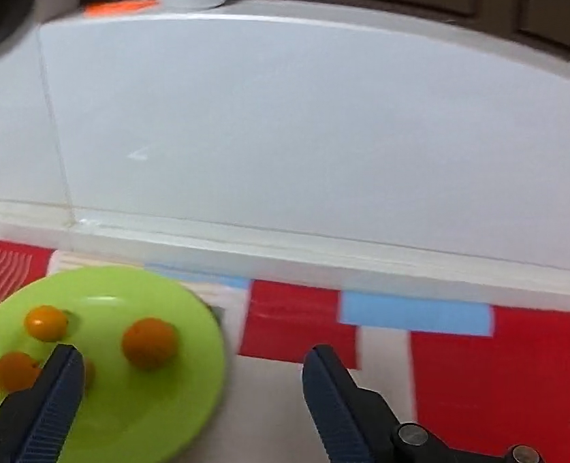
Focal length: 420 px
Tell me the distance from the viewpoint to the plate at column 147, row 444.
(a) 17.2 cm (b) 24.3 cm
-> (b) 24.3 cm
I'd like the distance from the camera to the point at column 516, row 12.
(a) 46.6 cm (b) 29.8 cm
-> (b) 29.8 cm
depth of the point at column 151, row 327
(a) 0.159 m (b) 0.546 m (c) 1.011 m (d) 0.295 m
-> (d) 0.295 m
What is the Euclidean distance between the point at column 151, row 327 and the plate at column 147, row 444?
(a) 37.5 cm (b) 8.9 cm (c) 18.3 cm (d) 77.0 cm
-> (b) 8.9 cm
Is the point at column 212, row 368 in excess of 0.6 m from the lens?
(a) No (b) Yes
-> (a) No
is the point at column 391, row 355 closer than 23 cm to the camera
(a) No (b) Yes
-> (a) No
